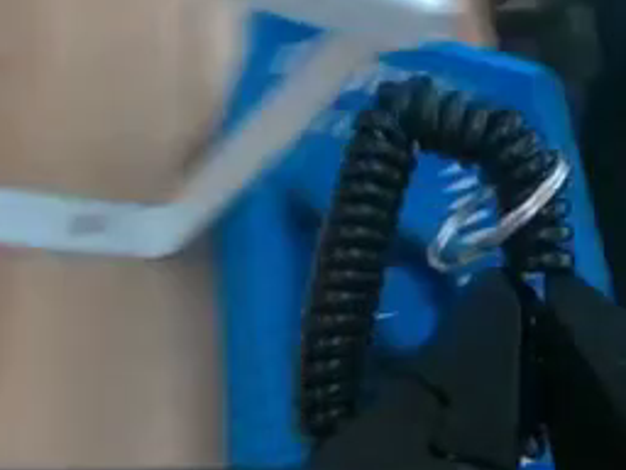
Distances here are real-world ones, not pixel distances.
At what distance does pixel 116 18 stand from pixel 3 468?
0.450 ft

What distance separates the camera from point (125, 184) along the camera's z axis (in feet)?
0.81

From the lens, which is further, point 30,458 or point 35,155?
point 35,155

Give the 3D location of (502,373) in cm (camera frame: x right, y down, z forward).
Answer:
(1.8, 1.3, 7.4)

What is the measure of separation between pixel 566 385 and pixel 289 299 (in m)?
0.16

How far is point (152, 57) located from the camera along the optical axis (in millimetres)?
265

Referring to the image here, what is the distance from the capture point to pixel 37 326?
0.22 metres

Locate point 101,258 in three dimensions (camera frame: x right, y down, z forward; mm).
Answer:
(-57, 6, 234)

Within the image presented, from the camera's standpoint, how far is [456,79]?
259mm

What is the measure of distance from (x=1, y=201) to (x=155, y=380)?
6.2cm

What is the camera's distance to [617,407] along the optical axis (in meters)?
0.07

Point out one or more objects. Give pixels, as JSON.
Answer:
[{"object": "blue tray", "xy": [289, 334]}, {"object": "small metal ring", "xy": [495, 219]}]

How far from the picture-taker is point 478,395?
2.73 inches

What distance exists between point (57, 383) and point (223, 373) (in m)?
0.04

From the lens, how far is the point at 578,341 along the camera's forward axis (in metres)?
0.08

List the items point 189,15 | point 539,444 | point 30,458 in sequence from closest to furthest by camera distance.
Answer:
point 539,444
point 30,458
point 189,15

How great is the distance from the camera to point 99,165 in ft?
0.80

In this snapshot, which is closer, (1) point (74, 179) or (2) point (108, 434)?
(2) point (108, 434)
